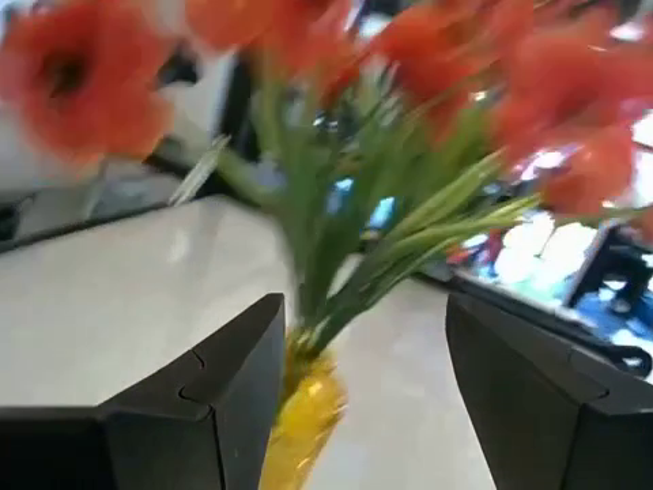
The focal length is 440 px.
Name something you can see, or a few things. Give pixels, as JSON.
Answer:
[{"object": "yellow vase", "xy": [304, 409]}]

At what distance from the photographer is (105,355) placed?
35.2 centimetres

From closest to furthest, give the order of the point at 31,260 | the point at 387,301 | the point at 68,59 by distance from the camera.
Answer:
1. the point at 68,59
2. the point at 31,260
3. the point at 387,301

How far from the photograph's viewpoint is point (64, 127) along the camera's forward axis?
0.098 metres

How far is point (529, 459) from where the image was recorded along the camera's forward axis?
73 millimetres

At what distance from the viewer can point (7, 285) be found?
39.8 centimetres

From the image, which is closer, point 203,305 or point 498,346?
point 498,346

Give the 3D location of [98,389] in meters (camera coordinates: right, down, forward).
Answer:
(-0.163, 0.104, 0.318)

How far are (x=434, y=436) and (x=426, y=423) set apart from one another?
0.014m

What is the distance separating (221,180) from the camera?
816 millimetres

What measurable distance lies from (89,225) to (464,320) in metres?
0.562

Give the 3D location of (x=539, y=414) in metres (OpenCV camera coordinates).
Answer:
(0.034, 0.027, 0.069)

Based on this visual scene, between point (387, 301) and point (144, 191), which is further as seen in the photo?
point (144, 191)

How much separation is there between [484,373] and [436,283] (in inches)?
25.91

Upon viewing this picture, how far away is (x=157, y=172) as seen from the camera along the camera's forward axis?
843 millimetres

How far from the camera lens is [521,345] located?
3.03 inches

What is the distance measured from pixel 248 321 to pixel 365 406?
32.6cm

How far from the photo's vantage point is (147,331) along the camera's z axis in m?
0.396
